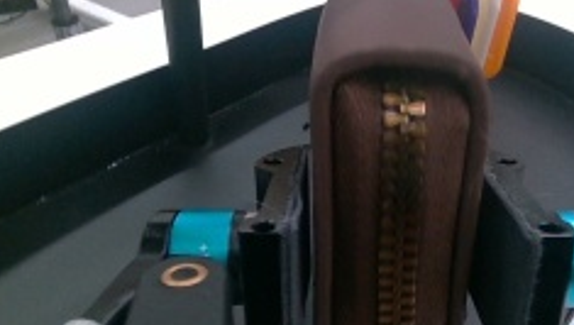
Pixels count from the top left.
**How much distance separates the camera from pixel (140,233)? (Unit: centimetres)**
17.4 centimetres

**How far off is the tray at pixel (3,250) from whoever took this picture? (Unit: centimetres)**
16.6 centimetres

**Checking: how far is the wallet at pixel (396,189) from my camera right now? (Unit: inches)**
3.0 inches

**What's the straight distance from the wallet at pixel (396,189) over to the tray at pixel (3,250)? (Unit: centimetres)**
13.6 centimetres

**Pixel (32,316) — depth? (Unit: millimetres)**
150 millimetres

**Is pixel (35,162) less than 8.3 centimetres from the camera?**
No

